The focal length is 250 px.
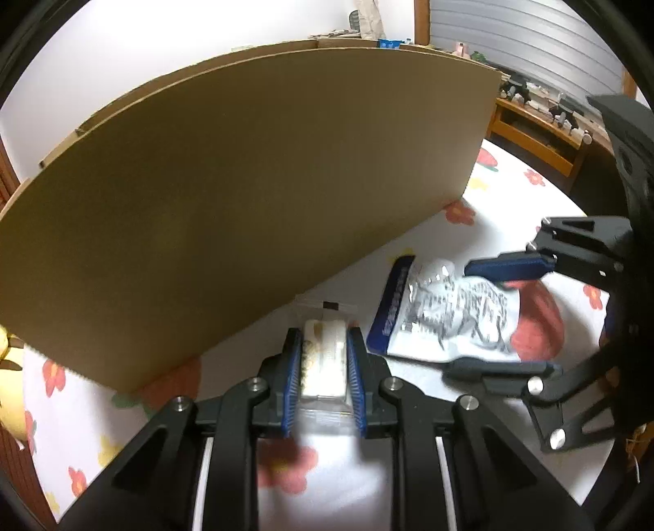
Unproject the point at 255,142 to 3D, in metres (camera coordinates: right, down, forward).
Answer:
(-0.020, -0.036, 0.063)

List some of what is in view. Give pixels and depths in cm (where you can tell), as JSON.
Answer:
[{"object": "tall brown cardboard box", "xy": [254, 196], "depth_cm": 7.7}, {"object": "small clear-wrapped pale biscuit bar", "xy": [325, 360]}]

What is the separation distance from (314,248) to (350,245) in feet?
0.088

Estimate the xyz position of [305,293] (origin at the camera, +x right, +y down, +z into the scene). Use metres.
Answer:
(-0.012, 0.013, 0.146)

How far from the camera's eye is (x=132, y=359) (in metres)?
0.090

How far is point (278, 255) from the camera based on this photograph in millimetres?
107

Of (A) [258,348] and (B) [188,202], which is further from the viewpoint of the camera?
(A) [258,348]

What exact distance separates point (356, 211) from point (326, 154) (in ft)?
0.134

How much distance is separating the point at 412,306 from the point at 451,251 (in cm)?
6.4

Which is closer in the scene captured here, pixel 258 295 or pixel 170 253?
pixel 170 253

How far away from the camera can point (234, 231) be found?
82mm

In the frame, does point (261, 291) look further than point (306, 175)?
Yes

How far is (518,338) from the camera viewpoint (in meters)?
0.119

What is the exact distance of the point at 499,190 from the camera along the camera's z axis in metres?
0.207

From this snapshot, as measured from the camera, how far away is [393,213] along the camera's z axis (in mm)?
141

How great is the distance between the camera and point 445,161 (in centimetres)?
13.4

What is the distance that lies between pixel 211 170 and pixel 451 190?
0.172m

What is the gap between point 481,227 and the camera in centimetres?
17.5
